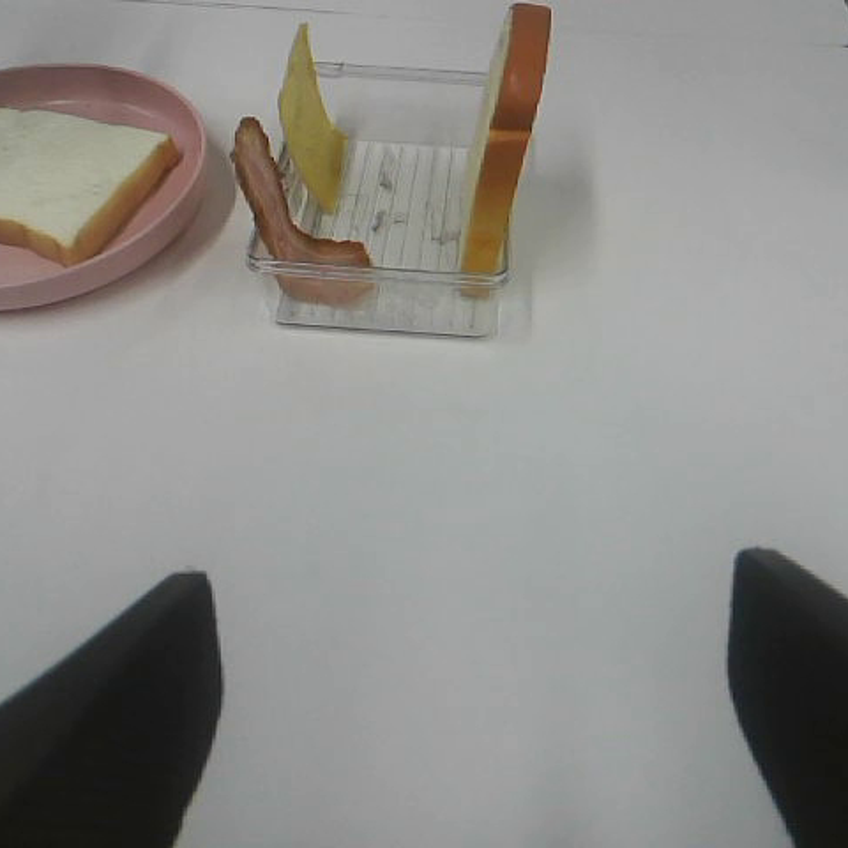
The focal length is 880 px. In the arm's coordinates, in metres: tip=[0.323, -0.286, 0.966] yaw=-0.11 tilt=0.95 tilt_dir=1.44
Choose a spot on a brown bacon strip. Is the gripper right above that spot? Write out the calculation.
Brown bacon strip: at (255, 166)
Where the gripper would land: (425, 846)
Offset right in the image ≈ -0.090 m
Offset up in the image ≈ 0.296 m
Image right, in the arm's axes = (cos(yaw), sin(yaw)) = (cos(-0.11), sin(-0.11)) = (0.994, -0.110)
Image up, in the arm's axes = (-sin(yaw), cos(yaw)) = (0.110, 0.994)
Move = offset right × image right + offset up × image up = -0.090 × (0.994, -0.110) + 0.296 × (0.110, 0.994) = (-0.057, 0.304) m
Goal = tip + move = (0.323, -0.286) + (-0.057, 0.304) = (0.266, 0.018) m
Length of the move = √((-0.057)² + 0.304²) = 0.309 m
Lined up (within 0.02 m)? 0.309 ≥ 0.02, so no
